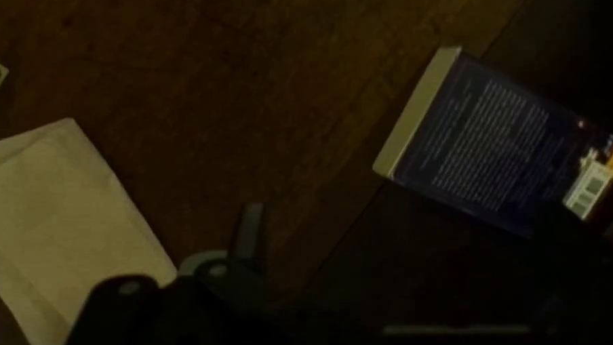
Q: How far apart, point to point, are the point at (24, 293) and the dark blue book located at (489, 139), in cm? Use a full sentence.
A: The real-world distance between the point at (24, 293) and the dark blue book located at (489, 139) is approximately 35.0 cm.
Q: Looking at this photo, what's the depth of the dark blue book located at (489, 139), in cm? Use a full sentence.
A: Seen from the camera, the dark blue book located at (489, 139) lies at a depth of 35.6 cm.
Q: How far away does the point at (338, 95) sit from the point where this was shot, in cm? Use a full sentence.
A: The estimated depth of the point at (338, 95) from the camera is 36.1 cm.
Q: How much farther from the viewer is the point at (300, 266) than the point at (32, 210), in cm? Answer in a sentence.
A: The depth of the point at (300, 266) minus the depth of the point at (32, 210) comes out to 6.4 cm.
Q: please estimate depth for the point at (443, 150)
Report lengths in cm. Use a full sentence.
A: The range from the camera to the point at (443, 150) is 35.1 cm.
